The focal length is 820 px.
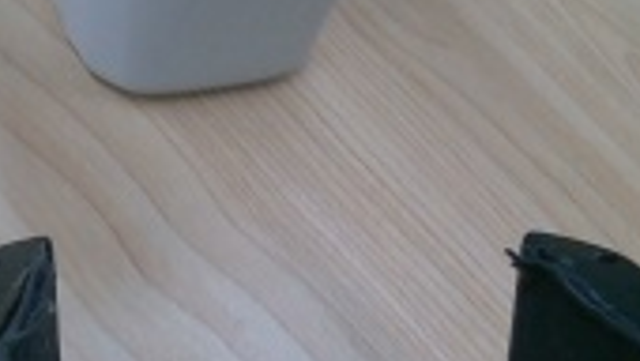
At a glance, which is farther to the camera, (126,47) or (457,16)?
(457,16)

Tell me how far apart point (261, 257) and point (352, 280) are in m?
0.02

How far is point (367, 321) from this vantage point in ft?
0.65

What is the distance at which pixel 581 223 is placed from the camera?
0.788ft

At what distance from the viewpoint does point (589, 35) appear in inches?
11.44

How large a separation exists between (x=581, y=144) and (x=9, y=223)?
0.17m

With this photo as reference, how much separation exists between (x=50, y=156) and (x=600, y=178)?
0.519ft

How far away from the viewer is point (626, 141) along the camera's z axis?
0.873ft

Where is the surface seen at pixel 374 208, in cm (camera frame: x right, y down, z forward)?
(1.4, 0.8, 21.9)

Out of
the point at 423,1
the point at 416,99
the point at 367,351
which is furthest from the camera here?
the point at 423,1

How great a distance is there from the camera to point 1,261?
0.09m

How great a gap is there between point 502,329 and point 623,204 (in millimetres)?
64

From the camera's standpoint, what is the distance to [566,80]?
0.27 metres

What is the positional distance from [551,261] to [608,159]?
0.18m

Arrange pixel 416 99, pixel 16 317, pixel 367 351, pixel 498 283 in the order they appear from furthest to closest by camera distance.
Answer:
pixel 416 99, pixel 498 283, pixel 367 351, pixel 16 317

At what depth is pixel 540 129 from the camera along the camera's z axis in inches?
10.07

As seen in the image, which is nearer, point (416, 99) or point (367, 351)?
point (367, 351)

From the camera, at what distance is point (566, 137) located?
258 millimetres

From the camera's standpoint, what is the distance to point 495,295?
0.707ft

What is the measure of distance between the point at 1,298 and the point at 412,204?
15.6 centimetres

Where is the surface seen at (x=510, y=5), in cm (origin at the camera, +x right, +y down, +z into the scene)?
(6.2, -5.8, 28.6)

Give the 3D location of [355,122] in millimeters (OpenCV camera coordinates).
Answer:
(9, -16, 234)

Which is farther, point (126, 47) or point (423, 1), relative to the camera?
point (423, 1)
